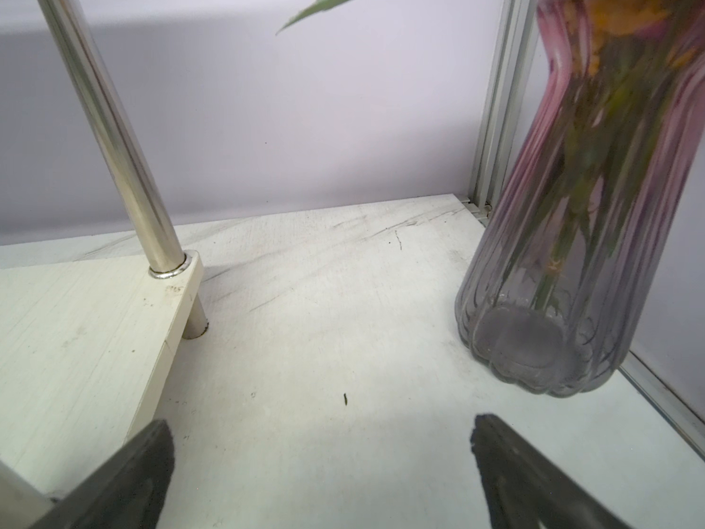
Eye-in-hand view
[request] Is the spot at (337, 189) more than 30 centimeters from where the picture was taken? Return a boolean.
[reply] true
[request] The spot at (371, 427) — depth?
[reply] Looks like 21.2 centimeters.
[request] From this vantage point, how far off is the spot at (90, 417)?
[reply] Approximately 14.4 centimeters.
